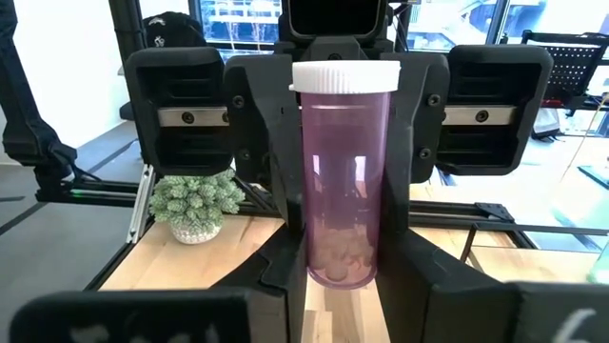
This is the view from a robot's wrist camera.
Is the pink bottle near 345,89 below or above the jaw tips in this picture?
Above.
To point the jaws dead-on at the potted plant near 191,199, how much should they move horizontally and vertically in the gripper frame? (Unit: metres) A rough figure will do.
left 0.21 and down 0.16
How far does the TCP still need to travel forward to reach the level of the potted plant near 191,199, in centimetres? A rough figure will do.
36
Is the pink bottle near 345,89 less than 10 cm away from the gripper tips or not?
Yep.
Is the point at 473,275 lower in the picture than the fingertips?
Yep.
